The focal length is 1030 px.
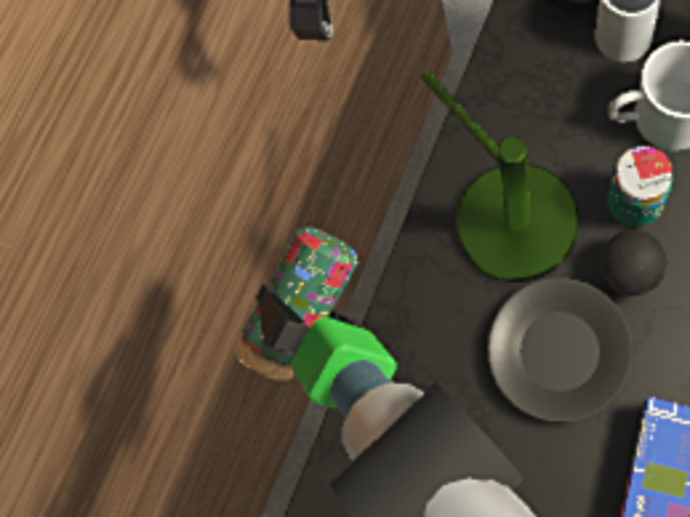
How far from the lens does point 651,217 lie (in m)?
1.07

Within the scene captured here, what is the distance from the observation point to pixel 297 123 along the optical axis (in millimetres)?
1335

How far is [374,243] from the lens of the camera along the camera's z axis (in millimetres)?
1918

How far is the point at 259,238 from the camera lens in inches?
53.34

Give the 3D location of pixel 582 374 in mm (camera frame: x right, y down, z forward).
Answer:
(249, 123, 1072)

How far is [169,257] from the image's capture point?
1124 mm

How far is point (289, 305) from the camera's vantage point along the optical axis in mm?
894

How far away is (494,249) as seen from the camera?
1114mm

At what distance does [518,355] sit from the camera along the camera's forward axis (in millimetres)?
1089

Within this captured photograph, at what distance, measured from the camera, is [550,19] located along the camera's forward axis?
3.893ft
